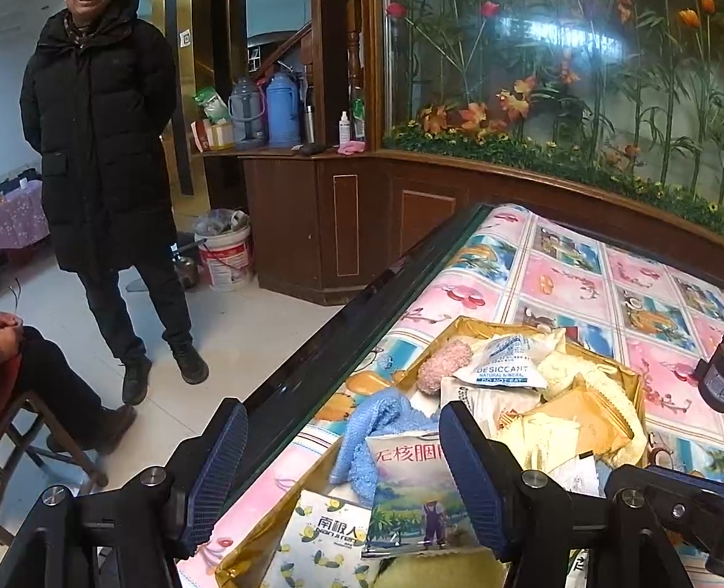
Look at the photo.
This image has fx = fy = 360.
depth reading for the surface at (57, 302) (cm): 181.0
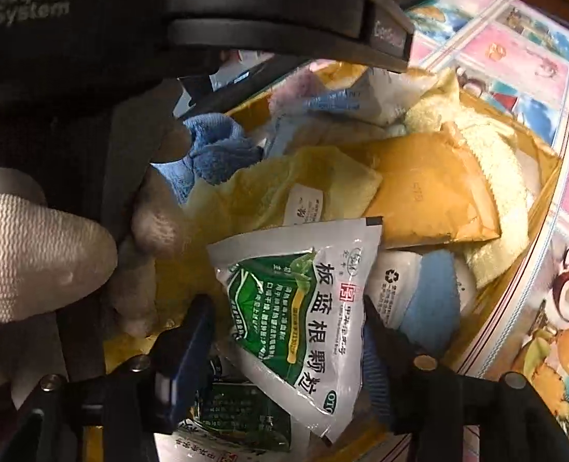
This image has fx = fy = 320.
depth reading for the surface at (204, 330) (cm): 9.5
